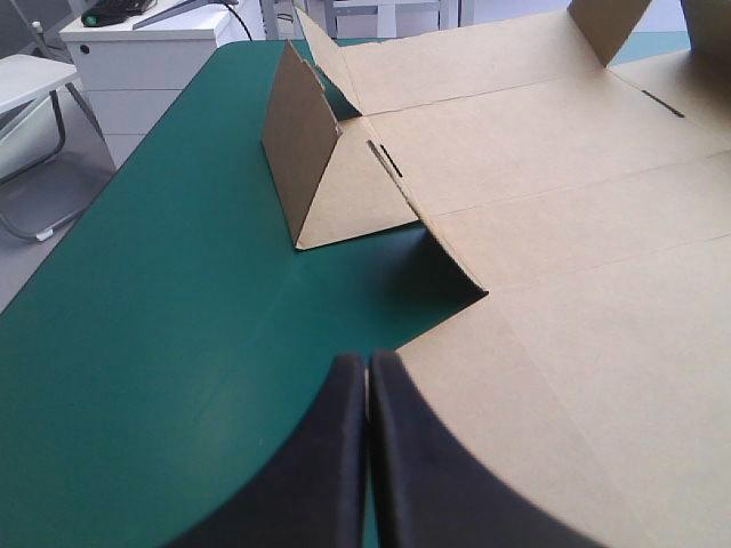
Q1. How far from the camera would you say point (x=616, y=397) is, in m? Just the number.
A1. 0.318

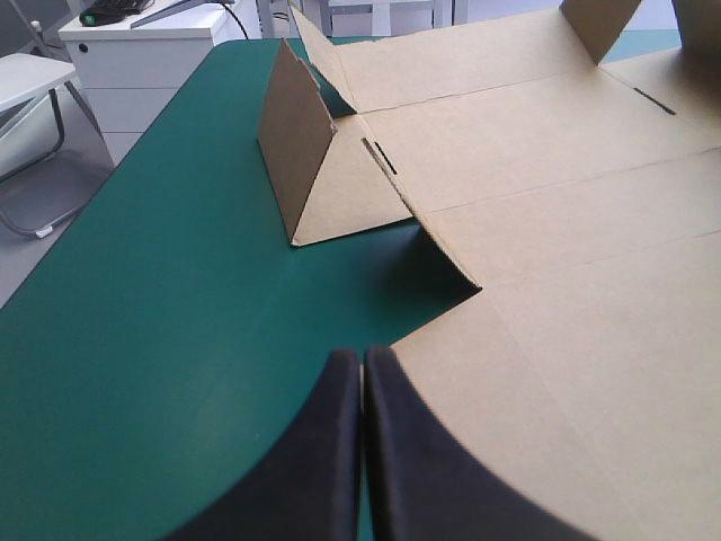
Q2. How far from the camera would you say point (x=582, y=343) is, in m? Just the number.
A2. 0.344

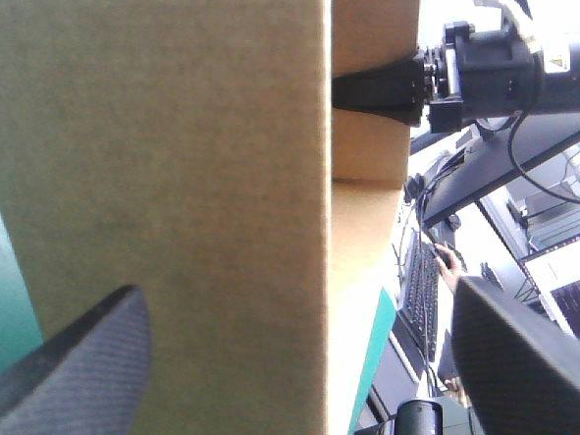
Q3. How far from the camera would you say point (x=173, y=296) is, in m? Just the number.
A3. 0.117

